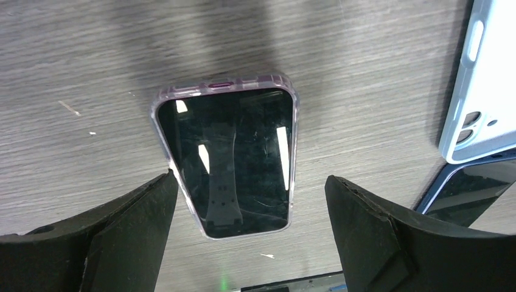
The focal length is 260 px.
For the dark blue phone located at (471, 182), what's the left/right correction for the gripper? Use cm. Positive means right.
18.2
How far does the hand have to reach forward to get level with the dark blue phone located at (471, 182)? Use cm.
3.4
